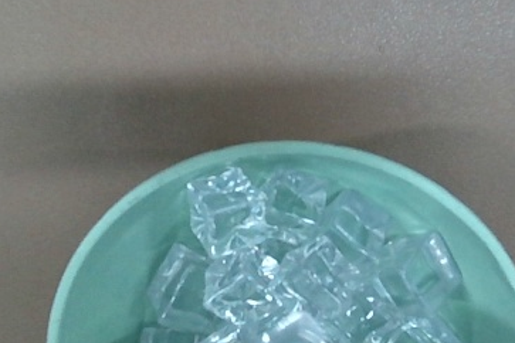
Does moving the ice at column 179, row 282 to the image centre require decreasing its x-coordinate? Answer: no
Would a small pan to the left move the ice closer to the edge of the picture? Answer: no
